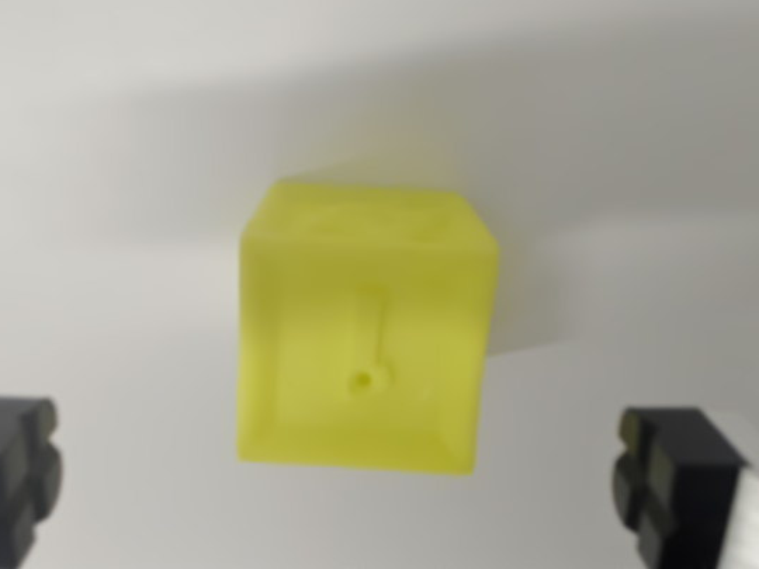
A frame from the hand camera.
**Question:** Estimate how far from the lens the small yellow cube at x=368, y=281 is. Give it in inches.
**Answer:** 6.0 in.

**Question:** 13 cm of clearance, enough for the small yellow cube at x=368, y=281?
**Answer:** Yep.

